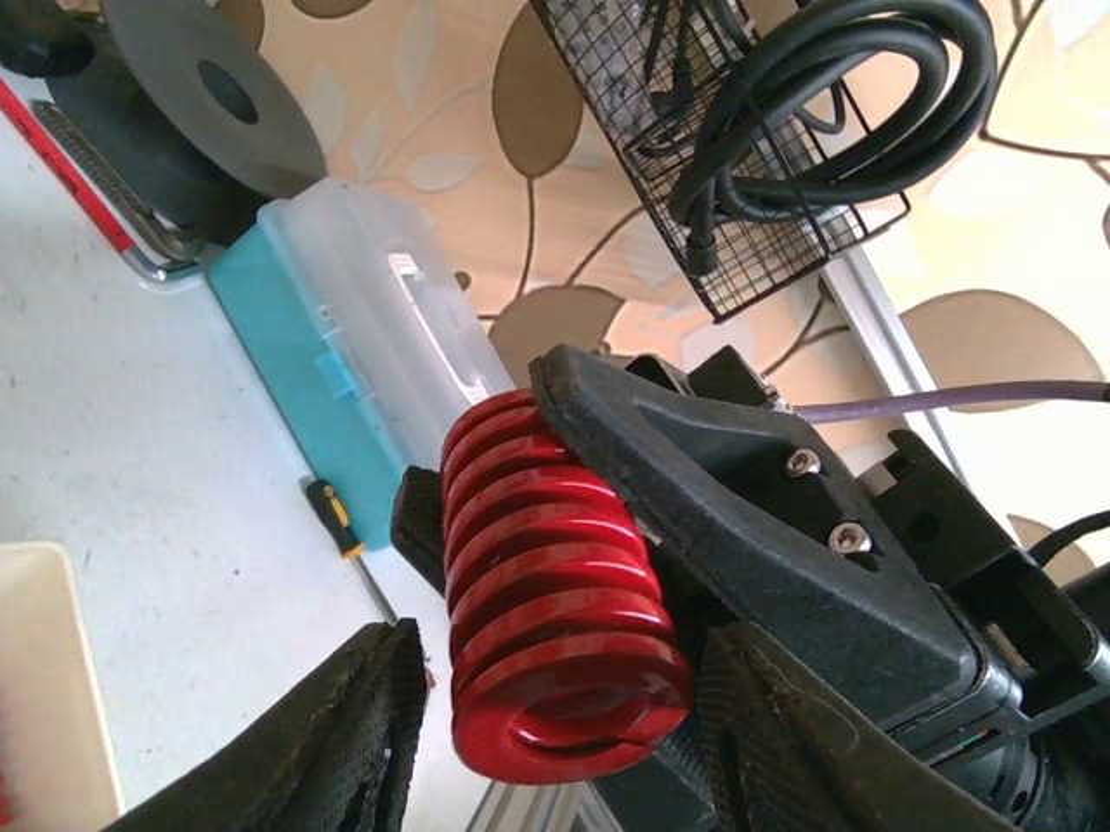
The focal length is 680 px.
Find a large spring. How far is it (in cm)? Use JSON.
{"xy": [555, 590], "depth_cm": 8.4}
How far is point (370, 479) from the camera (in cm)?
48.9
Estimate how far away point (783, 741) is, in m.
0.07
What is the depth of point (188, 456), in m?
0.41
